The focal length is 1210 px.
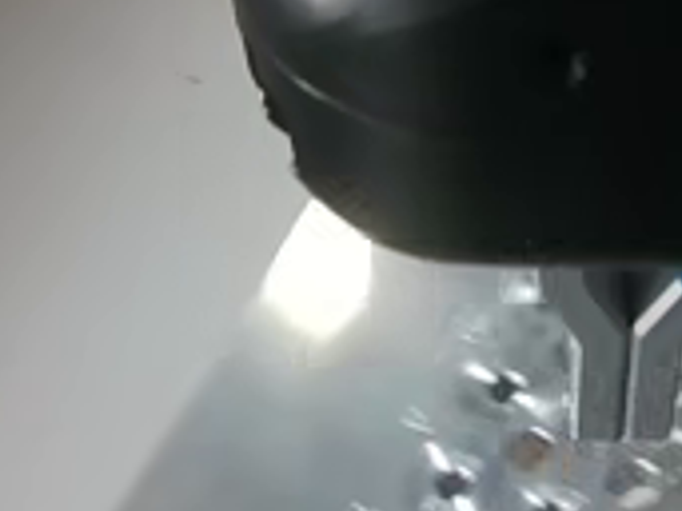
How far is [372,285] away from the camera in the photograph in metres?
0.239

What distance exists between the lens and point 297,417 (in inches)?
8.97

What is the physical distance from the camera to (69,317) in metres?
0.270

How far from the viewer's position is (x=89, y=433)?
24.7 cm

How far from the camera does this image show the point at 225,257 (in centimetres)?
26.1

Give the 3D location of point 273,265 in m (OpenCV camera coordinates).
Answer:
(-0.014, 0.002, 0.254)

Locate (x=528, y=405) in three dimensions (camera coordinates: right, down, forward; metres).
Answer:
(0.032, 0.026, 0.208)

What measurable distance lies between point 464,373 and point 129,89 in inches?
5.17

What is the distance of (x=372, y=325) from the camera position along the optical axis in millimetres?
233

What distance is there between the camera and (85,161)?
29.9 centimetres

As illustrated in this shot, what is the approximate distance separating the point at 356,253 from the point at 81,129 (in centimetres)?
9.3

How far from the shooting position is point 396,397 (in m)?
0.221

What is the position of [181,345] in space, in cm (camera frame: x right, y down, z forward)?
(-3.2, 1.8, 25.2)

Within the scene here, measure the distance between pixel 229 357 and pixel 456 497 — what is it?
61 millimetres

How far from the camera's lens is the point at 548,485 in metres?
0.197

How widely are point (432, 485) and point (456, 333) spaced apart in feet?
0.102
